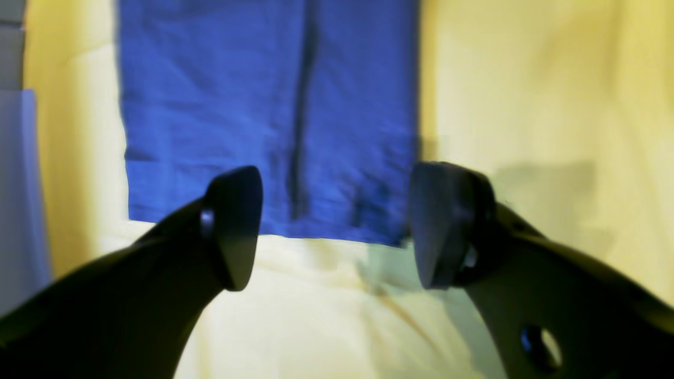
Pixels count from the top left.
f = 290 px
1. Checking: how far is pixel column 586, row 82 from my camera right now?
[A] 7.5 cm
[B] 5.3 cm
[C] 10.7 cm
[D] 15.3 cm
D
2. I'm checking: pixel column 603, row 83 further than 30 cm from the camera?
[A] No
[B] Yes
A
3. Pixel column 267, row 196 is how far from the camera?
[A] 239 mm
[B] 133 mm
A
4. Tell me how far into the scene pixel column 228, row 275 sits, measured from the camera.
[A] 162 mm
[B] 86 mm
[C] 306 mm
B
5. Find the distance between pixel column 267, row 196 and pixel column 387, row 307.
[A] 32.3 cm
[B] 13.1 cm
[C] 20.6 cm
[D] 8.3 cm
B
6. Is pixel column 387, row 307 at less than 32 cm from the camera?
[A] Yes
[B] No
A
